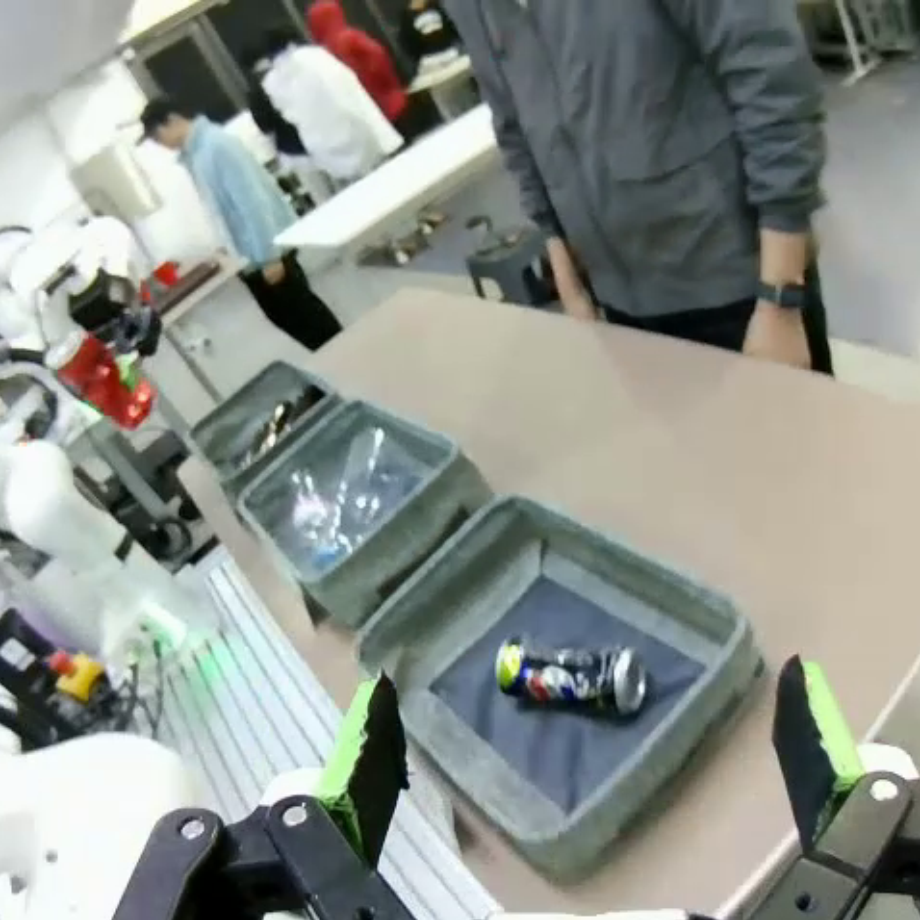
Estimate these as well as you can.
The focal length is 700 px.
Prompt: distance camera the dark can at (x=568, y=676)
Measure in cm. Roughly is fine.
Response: Approximately 51 cm.

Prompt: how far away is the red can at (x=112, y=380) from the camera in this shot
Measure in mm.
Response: Roughly 674 mm.

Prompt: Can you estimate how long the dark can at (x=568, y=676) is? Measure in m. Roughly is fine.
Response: close to 0.12 m

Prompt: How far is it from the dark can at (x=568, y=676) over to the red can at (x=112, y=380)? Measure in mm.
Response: Estimated: 535 mm.

